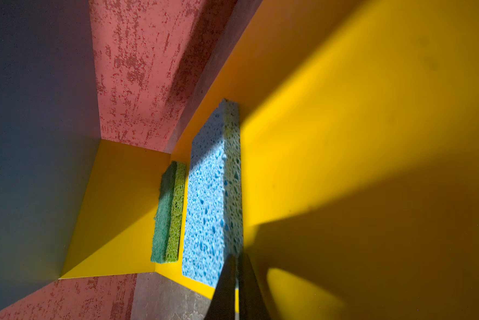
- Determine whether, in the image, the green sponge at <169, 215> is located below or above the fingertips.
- above
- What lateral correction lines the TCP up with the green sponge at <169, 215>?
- left by 7.4 cm
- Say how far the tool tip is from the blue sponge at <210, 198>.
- 4.4 cm
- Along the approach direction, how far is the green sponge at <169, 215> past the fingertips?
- 10.5 cm
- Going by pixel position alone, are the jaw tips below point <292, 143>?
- yes
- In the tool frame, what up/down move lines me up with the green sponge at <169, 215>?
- down by 6.6 cm
